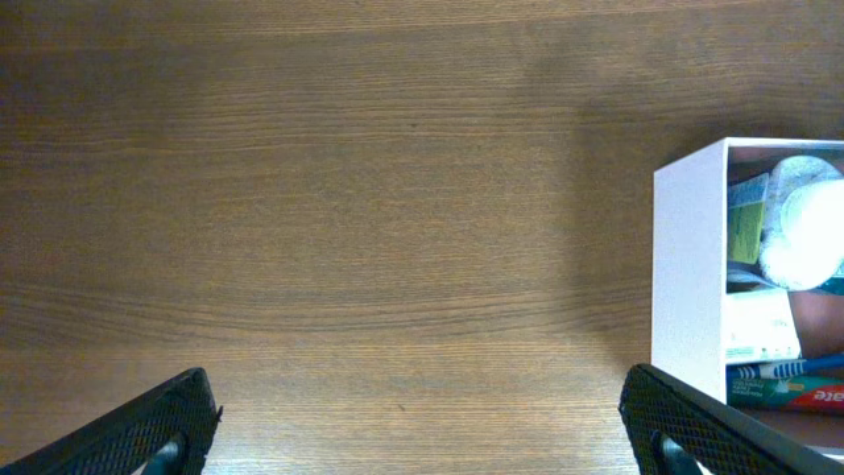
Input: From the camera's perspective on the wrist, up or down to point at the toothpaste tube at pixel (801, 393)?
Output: down
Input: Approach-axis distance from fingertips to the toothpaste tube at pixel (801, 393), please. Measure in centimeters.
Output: 17
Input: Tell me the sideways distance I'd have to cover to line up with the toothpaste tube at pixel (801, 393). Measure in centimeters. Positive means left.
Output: -29
